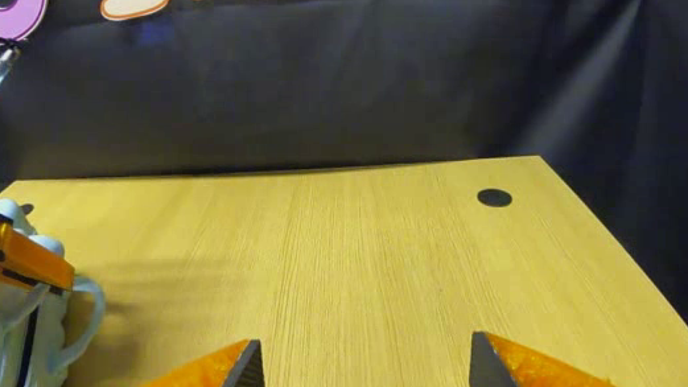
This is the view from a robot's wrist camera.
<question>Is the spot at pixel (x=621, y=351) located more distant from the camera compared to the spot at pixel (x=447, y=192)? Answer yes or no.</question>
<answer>no</answer>
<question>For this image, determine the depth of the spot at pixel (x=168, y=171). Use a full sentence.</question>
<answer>The camera is separated from the spot at pixel (x=168, y=171) by 75.4 cm.</answer>
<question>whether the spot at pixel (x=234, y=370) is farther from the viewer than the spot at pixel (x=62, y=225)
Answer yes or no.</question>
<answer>no</answer>
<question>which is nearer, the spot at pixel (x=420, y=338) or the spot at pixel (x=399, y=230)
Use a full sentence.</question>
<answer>Of the spot at pixel (x=420, y=338) and the spot at pixel (x=399, y=230), the lower depth value goes to the spot at pixel (x=420, y=338).</answer>
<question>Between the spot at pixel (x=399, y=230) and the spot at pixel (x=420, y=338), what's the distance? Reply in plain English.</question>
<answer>Straight-line distance, the spot at pixel (x=399, y=230) to the spot at pixel (x=420, y=338): 21.4 cm.</answer>
